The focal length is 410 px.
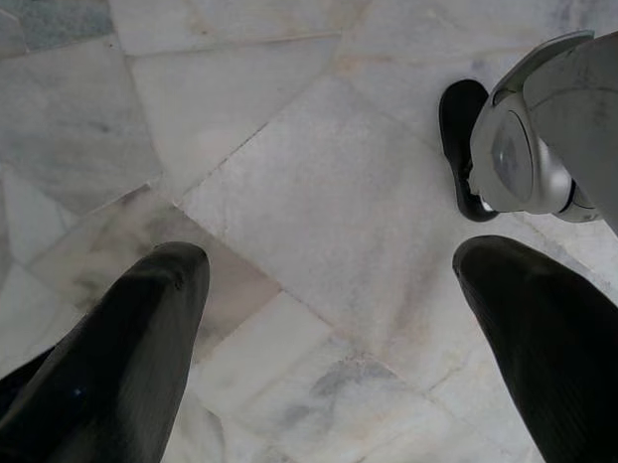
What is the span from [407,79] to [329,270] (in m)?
0.310

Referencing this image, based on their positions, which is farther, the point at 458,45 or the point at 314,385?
the point at 314,385

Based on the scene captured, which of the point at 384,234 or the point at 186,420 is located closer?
the point at 384,234

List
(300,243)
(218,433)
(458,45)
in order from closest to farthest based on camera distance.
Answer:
(458,45) → (300,243) → (218,433)

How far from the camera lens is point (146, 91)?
0.645 meters

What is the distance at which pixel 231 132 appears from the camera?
2.077 ft

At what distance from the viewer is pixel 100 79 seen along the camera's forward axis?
65.6 cm

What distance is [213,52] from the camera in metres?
0.609

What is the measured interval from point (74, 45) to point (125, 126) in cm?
14.9

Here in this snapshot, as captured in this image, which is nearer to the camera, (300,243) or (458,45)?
(458,45)

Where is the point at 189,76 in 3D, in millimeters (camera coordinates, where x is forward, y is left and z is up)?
(625, 184, 240)

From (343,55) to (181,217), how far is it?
1.195ft

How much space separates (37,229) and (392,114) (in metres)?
0.672

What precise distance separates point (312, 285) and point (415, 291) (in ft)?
0.545

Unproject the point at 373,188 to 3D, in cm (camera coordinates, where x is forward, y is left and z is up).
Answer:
(61.4, -9.8, 6.5)

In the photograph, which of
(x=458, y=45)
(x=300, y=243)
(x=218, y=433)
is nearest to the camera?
(x=458, y=45)

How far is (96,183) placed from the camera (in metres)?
0.702

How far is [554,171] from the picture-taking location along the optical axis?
226mm

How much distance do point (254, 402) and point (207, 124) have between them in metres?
0.500

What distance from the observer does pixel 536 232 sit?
590 mm

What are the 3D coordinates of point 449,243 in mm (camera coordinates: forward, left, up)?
(615, -215, -19)

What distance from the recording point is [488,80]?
0.551 m

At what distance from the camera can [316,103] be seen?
1.963ft
